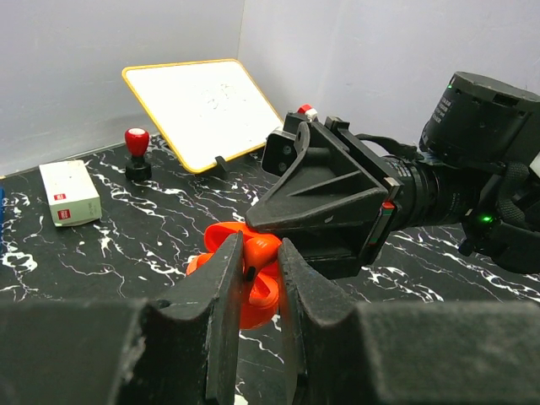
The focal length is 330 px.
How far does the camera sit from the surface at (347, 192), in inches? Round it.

8 in.

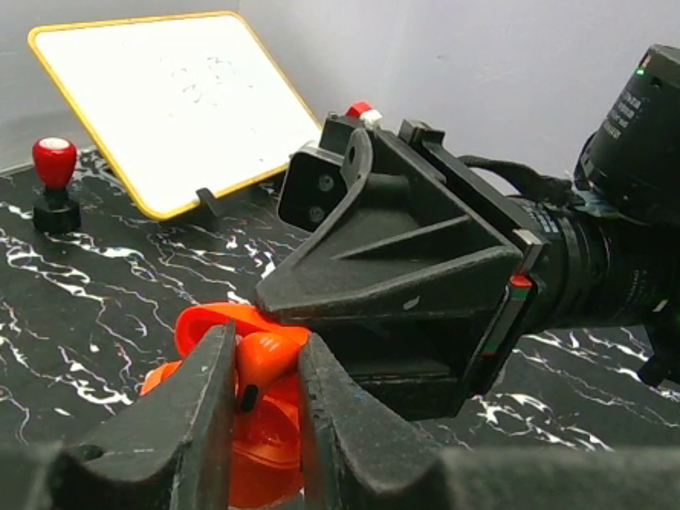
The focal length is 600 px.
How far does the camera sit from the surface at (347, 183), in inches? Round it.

10 in.

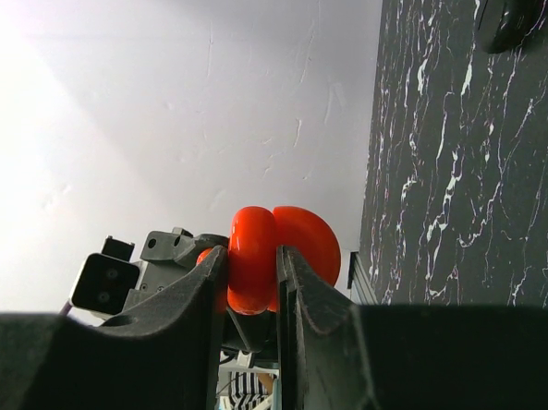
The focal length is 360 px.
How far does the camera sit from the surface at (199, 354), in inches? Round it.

3 in.

